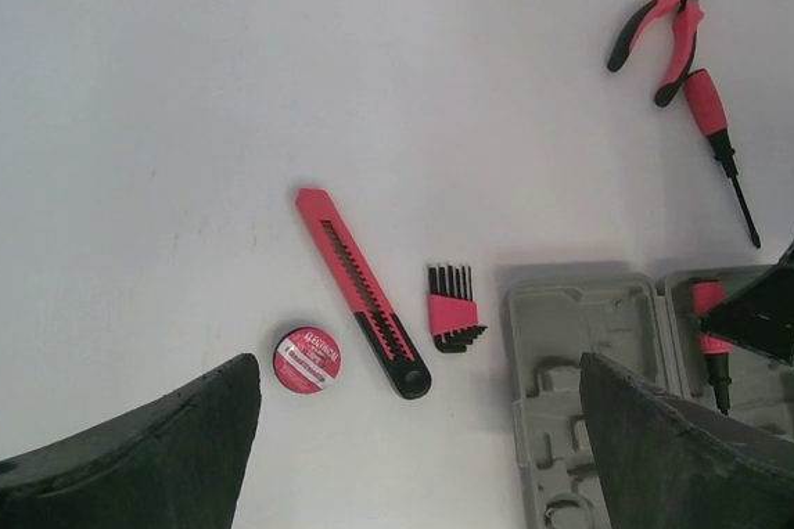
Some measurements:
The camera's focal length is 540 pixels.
Question: Is 520 millimeters more than the distance from the fingertips to the small round red disc? Write 1 for yes and 0 for no.
Answer: 1

Question: Is the separation between the small thin screwdriver at (701, 92) and the tool tip below 300 millimeters? Write 1 for yes and 0 for no.
Answer: 0

Question: left shift needed to align gripper with the red-and-black utility knife at (390, 341)? Write 1 for yes and 0 for no.
Answer: 1

Question: Which direction, left or right, aligns the end effector with the case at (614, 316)?
Answer: right

Question: What is the depth gap between the gripper fingertips and the red-and-black utility knife at (390, 341), along the approach direction only, in mm? Roughly is fine.
Answer: 126 millimeters

